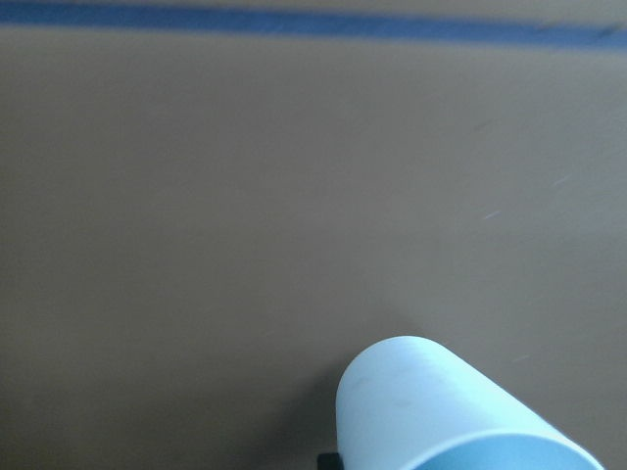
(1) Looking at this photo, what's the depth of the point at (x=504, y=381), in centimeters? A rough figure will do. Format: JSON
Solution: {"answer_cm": 24}
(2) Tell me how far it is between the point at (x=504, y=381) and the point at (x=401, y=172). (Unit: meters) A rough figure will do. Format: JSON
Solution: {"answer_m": 0.12}
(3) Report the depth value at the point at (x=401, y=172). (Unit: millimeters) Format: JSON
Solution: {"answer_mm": 221}
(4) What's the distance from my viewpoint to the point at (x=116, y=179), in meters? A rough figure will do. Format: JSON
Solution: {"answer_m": 0.21}
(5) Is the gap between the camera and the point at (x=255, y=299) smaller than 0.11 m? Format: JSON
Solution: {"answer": false}
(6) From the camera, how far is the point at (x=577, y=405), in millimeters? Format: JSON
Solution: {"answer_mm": 243}
